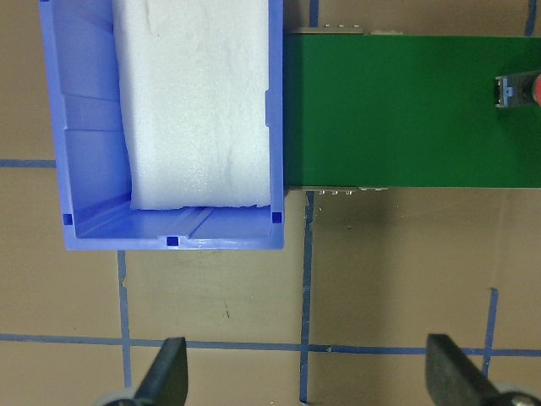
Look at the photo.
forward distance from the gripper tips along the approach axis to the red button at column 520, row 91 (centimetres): 22.0
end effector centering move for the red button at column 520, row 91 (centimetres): right by 21.5 and up by 13.8
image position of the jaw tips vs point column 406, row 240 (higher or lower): lower
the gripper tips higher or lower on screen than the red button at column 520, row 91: lower
